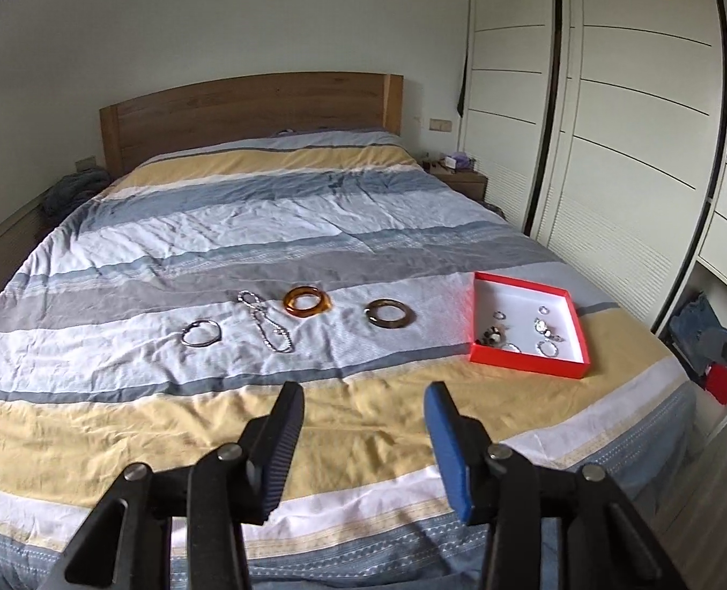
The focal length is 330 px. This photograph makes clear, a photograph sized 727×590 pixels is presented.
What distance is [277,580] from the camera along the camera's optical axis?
20.4 centimetres

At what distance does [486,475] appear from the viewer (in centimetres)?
6.8

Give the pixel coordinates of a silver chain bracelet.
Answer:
[266, 321]

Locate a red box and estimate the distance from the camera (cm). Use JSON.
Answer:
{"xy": [525, 363], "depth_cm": 45.0}

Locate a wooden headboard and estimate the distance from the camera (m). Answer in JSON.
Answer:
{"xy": [252, 114], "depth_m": 1.592}

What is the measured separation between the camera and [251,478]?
0.07 m

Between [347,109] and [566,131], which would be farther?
[347,109]

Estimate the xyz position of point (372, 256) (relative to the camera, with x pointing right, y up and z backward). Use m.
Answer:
(0.021, 0.084, -0.723)

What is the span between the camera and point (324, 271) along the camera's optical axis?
0.67 metres

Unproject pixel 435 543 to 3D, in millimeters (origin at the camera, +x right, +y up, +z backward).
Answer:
(72, -247, -255)

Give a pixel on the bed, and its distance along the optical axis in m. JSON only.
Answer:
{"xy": [155, 435], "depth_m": 0.323}

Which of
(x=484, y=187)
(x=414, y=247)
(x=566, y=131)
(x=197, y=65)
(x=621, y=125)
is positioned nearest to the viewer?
(x=414, y=247)

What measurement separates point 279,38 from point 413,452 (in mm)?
2047

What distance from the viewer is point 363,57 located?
1.62 metres

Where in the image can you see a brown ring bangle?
[390,313]

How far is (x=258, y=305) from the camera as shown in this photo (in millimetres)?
565

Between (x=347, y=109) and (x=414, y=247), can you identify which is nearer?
(x=414, y=247)

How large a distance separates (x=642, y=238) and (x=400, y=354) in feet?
3.98

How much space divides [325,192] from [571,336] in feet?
2.97

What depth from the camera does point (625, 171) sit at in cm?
97.0

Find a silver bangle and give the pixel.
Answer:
[202,332]

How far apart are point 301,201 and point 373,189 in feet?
0.97

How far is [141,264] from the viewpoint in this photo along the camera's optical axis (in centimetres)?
67.0
